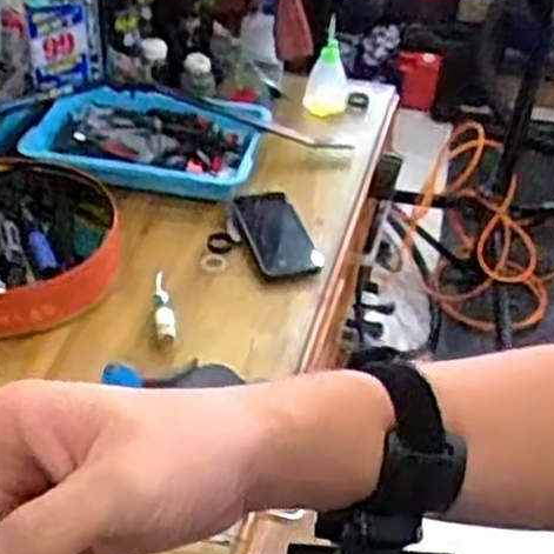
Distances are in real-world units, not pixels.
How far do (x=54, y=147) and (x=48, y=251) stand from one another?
0.588 ft

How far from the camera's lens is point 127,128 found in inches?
52.87

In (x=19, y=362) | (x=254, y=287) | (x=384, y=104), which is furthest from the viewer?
(x=384, y=104)

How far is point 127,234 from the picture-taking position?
1134mm

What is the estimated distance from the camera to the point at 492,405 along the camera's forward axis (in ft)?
1.30

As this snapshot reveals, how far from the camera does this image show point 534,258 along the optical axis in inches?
99.68

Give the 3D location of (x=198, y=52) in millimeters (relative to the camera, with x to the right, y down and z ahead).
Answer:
(-123, -346, 1409)

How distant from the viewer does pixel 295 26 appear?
142.9cm

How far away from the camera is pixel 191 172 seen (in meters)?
1.25

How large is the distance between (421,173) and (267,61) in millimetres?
987

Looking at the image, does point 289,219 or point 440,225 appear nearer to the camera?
point 289,219

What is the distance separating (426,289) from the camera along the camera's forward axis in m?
2.32

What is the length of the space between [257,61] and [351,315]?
48.9 centimetres

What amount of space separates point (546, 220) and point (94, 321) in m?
1.83

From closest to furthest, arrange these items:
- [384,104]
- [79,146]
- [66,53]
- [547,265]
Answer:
1. [79,146]
2. [66,53]
3. [384,104]
4. [547,265]

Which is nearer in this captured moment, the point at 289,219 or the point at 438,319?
the point at 289,219

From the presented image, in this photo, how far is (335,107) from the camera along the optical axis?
5.001 feet

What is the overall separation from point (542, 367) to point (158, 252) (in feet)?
2.52

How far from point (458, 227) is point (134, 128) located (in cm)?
128.6

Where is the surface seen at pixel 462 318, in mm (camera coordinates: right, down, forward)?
(472, 107, 2293)

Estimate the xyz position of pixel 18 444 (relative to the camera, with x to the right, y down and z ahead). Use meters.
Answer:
(-0.084, 0.054, 0.285)

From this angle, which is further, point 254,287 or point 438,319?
point 438,319

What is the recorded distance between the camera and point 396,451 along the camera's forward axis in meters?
0.35
